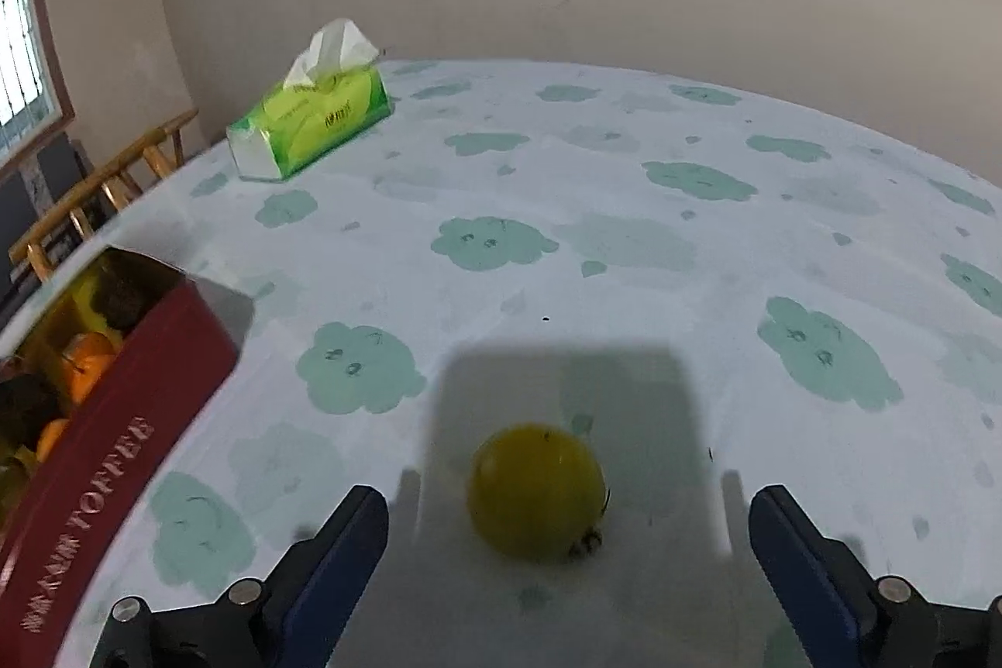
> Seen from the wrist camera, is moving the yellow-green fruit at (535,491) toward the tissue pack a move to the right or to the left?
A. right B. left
B
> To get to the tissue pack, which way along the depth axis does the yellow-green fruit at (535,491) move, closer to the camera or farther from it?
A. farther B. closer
A
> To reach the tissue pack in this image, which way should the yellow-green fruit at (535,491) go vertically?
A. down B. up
B
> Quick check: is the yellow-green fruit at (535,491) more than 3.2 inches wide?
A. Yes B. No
B
